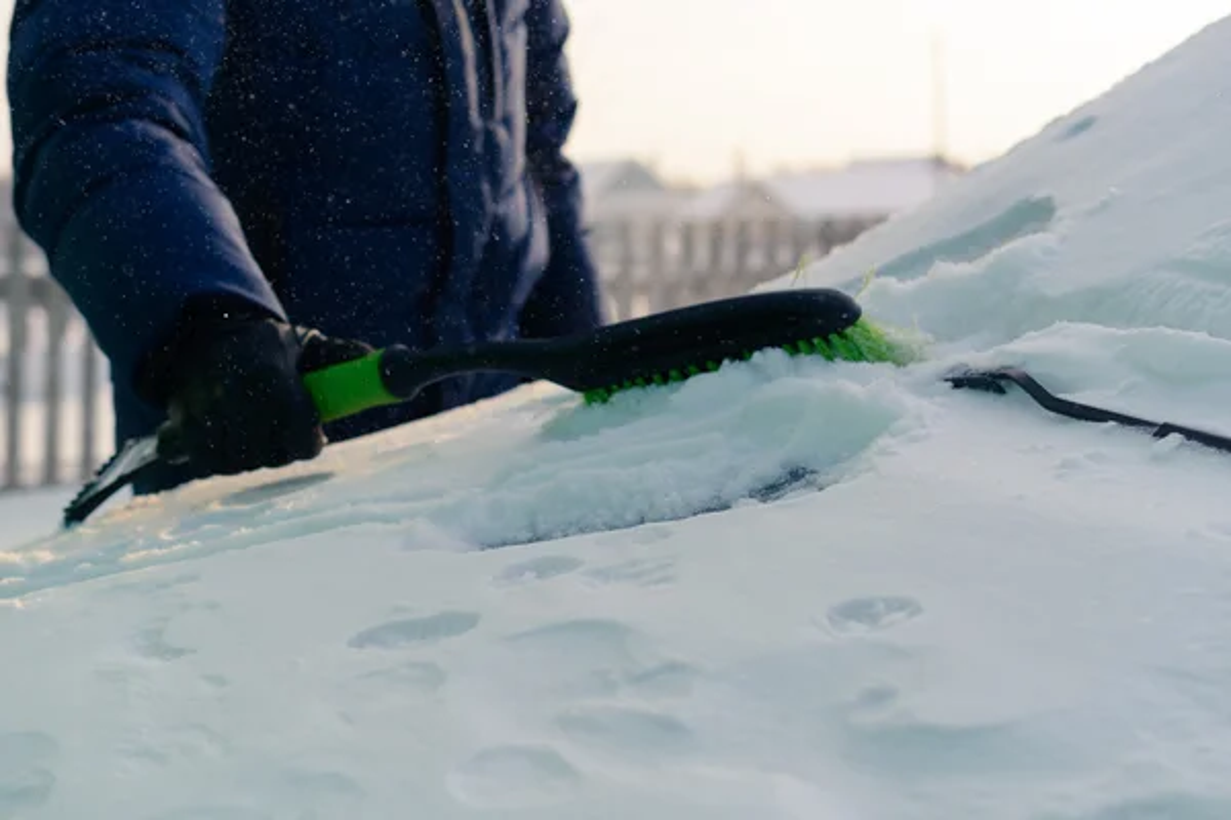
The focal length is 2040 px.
the black glove observed depth = 1.27 metres
the spot at pixel x=294, y=134-the green bristles closer to camera = the green bristles
3D dist the black glove at x=241, y=388 to the green bristles at x=829, y=349 = 0.37 metres
depth of the snow brush = 1.23 metres
more remote of the spot at pixel x=481, y=136 and the spot at pixel x=491, y=517 = the spot at pixel x=481, y=136
the spot at pixel x=651, y=501 camera range = 1.10 metres
